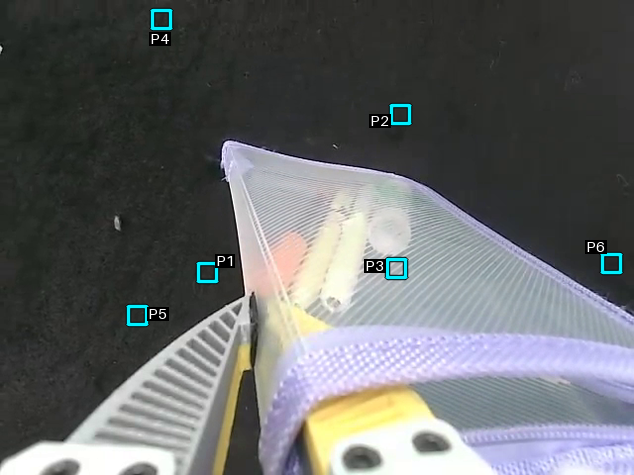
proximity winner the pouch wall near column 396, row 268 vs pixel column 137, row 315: The pouch wall near column 396, row 268.
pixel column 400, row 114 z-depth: 12in.
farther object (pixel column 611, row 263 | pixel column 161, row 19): Pixel column 611, row 263.
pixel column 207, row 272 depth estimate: 11in.
